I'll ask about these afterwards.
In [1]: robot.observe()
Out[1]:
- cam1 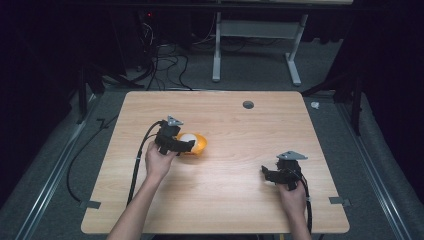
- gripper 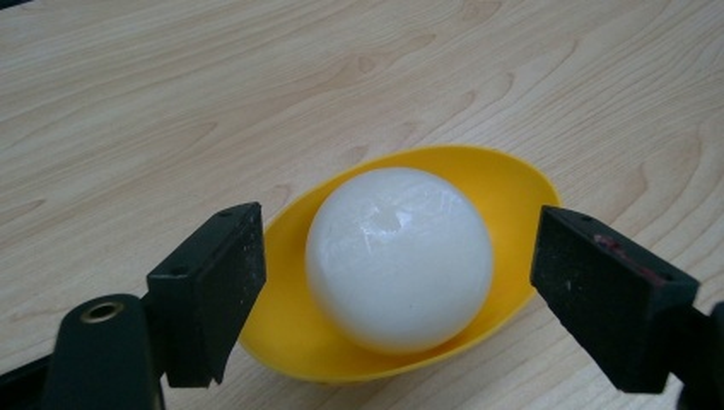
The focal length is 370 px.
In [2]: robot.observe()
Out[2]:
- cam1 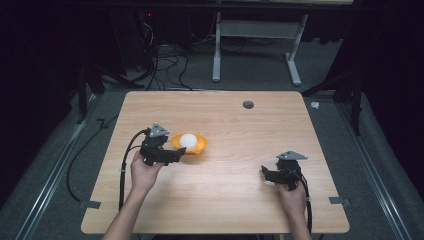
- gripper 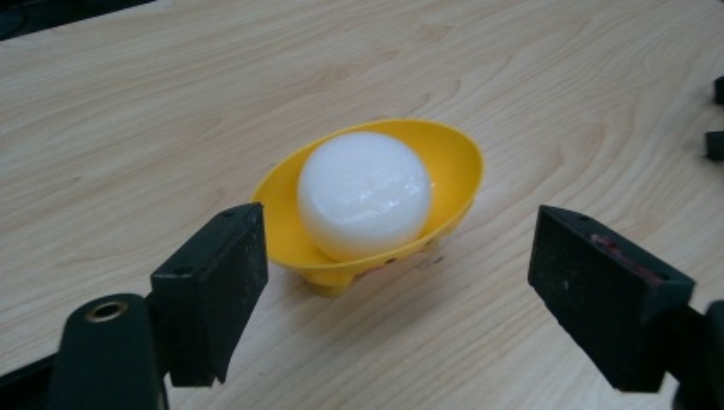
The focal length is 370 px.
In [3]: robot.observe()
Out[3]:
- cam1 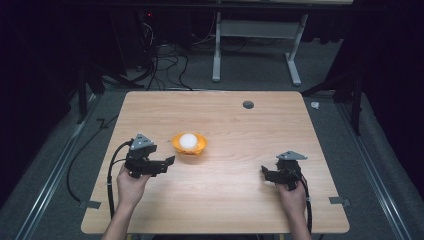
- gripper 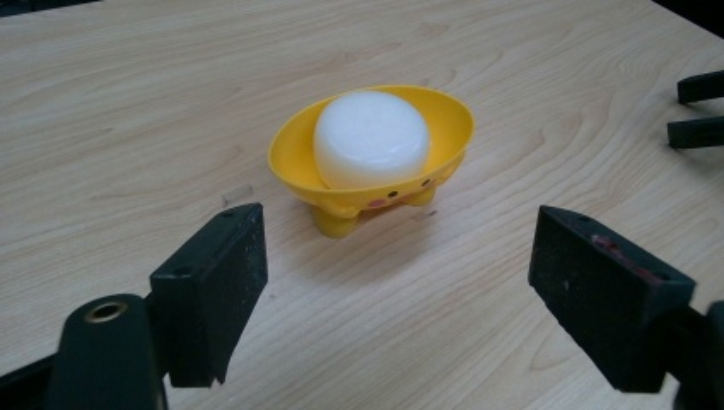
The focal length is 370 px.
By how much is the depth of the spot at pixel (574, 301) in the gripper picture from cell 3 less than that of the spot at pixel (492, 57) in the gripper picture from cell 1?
175 millimetres.
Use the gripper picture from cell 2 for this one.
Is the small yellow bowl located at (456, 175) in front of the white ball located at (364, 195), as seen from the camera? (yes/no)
No.
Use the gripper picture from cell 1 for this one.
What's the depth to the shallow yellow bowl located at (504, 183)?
About 153 millimetres.
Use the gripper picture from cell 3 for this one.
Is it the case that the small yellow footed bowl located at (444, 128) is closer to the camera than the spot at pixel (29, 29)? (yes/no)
Yes.
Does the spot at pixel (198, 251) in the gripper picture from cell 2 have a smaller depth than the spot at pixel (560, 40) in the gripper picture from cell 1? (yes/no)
Yes.
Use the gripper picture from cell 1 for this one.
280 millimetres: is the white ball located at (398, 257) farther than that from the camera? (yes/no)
No.
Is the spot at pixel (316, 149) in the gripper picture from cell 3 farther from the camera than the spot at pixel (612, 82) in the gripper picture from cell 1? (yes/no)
No.
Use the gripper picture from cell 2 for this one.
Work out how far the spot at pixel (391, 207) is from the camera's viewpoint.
About 165 millimetres.
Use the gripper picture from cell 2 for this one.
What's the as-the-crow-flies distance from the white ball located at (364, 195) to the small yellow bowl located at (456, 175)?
About 65 millimetres.
